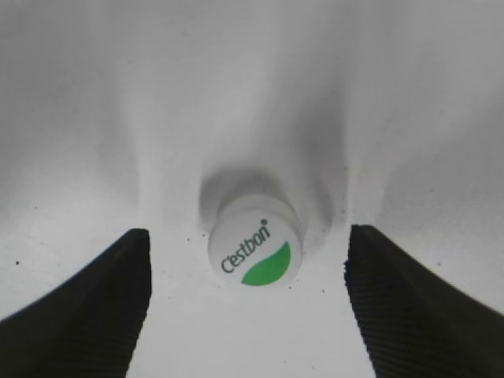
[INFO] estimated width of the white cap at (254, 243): 2.8 centimeters
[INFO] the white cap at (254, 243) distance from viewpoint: 11.6 centimeters
